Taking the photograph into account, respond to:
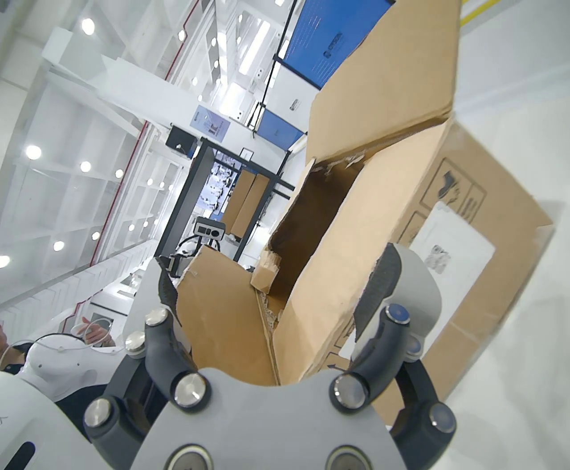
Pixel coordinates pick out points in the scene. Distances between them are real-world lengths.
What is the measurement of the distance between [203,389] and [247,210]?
36.00 inches

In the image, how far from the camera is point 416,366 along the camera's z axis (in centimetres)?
7.6

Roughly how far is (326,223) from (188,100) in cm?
436.0

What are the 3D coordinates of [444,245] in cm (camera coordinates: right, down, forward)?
(11.0, 1.1, 14.7)

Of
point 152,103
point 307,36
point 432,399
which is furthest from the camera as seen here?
point 152,103

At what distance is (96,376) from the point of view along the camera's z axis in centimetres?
44.5

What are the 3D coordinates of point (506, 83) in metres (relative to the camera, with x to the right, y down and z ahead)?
(1.025, -0.679, 0.900)

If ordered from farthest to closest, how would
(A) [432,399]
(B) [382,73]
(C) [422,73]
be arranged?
(B) [382,73] → (C) [422,73] → (A) [432,399]

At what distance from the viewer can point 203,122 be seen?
148.64 inches

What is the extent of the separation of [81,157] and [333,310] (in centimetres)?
554.0

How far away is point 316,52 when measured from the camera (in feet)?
7.349

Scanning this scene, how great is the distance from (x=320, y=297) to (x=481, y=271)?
0.407ft

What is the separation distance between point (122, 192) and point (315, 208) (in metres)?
6.053

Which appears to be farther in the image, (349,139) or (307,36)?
(307,36)

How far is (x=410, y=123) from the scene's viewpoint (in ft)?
0.500

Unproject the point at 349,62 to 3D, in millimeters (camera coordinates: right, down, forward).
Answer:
(79, -202, 253)

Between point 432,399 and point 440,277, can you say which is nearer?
point 432,399

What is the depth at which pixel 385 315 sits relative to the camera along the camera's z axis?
7.2 centimetres

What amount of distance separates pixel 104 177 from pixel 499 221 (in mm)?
6100

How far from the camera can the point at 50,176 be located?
10.943ft

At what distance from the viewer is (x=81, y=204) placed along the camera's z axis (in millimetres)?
4218

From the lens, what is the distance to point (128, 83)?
3.483 metres

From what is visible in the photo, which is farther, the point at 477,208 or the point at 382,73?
the point at 382,73
